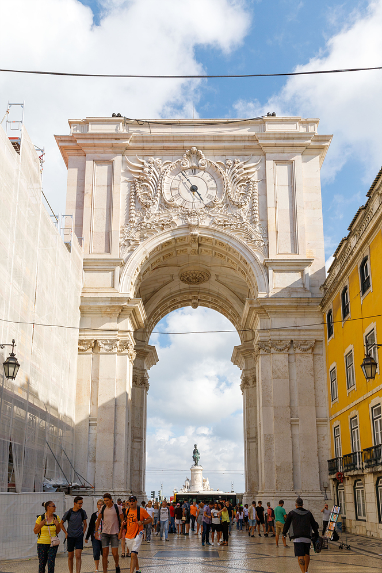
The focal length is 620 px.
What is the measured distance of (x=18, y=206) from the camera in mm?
20844

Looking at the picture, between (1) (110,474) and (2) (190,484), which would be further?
(2) (190,484)

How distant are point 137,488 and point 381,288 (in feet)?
77.9

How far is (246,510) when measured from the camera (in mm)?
32875

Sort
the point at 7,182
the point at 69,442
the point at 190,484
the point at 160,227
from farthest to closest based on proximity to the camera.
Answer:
1. the point at 190,484
2. the point at 160,227
3. the point at 69,442
4. the point at 7,182

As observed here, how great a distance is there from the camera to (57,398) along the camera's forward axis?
25906 millimetres

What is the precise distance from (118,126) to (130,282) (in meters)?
8.97

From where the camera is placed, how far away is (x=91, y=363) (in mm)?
30375

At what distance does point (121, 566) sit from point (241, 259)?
1955 centimetres

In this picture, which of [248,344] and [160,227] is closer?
[160,227]

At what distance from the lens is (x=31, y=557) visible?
677 inches

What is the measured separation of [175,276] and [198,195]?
30.5 ft

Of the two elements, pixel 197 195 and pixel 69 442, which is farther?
pixel 197 195

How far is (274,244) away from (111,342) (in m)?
9.78

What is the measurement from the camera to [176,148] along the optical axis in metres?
34.2

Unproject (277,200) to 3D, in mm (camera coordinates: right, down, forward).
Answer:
(4646, -4615, 33219)

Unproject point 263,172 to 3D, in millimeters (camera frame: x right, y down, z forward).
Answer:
(3944, -6206, 33812)

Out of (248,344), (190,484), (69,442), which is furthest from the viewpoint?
(190,484)

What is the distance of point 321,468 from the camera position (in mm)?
28984

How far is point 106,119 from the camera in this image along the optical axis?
34.1m

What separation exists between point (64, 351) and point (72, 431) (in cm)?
394

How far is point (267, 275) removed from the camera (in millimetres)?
31781

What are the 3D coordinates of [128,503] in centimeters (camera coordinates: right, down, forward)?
(-137, 472, 1348)
